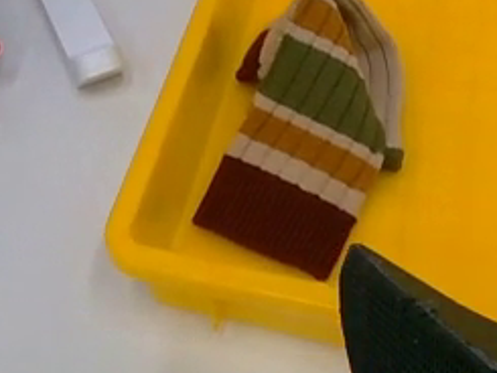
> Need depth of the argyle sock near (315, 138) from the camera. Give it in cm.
38.8 cm
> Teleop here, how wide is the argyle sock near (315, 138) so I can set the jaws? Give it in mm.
79 mm
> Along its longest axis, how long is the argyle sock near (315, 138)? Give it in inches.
5.5 in
